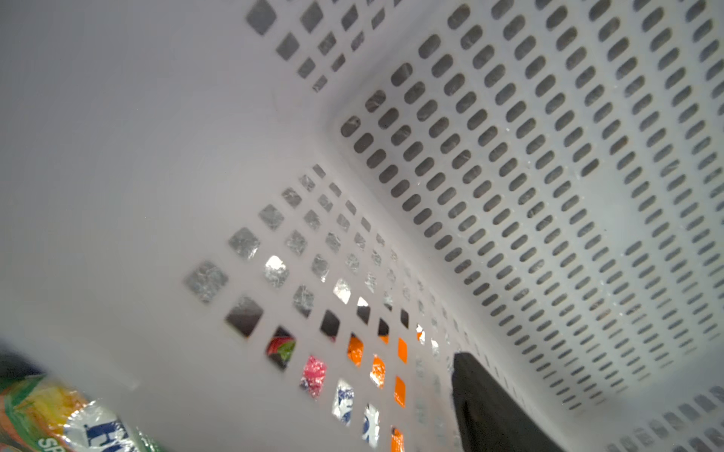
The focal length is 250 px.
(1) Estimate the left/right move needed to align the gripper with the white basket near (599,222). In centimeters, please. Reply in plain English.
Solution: Probably 13.0 cm right.
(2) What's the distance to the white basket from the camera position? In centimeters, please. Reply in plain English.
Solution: The camera is 14.0 cm from the white basket.
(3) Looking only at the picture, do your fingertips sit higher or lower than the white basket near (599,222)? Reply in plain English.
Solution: In the picture, the fingertips appear lower than the white basket near (599,222).
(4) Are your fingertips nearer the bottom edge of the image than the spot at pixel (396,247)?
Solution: Yes.
